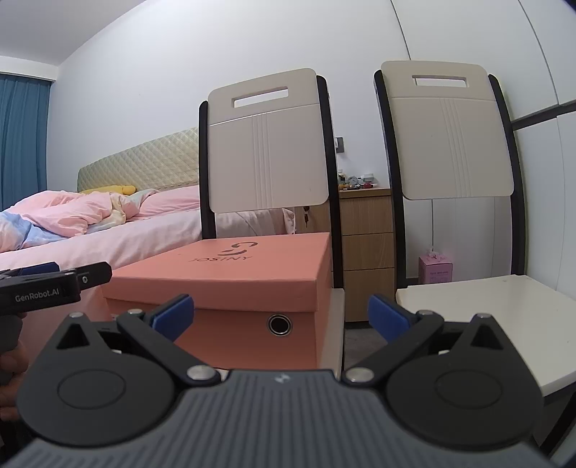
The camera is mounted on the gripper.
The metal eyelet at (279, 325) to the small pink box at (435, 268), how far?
1.047 m
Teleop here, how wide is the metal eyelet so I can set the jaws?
0.026 m
